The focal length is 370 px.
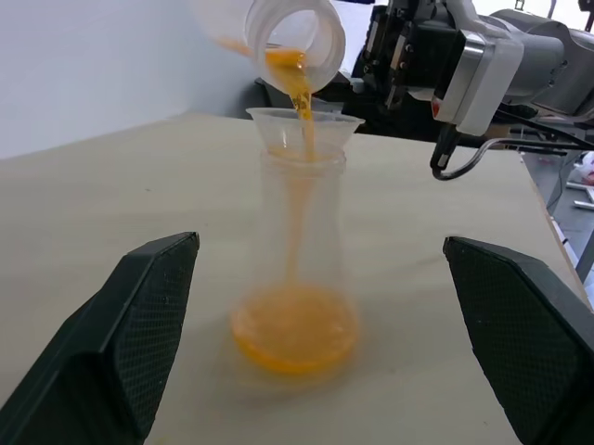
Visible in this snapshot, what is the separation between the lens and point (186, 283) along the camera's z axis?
0.302 ft

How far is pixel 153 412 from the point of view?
0.072 m

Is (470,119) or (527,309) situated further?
(470,119)

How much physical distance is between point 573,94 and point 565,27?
1.72 inches

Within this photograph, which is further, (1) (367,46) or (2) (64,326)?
(1) (367,46)

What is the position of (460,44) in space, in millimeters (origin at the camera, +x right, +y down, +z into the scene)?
(86, -95, 190)

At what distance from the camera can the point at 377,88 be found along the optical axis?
23.9 cm

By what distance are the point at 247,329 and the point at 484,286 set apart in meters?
0.193

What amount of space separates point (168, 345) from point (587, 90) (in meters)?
0.306

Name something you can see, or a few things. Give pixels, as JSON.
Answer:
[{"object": "thin orange stream", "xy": [300, 89]}, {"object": "small clear funnel", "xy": [300, 125]}]

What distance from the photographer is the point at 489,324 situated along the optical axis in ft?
0.260

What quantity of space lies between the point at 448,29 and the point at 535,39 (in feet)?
0.227

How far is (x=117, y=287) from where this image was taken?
0.067m

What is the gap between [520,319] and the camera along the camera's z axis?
0.069m

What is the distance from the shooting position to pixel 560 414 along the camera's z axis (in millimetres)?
60

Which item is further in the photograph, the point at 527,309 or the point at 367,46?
the point at 367,46

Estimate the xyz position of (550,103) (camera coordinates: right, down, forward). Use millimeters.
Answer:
(179, -85, 254)

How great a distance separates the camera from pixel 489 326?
3.12 inches
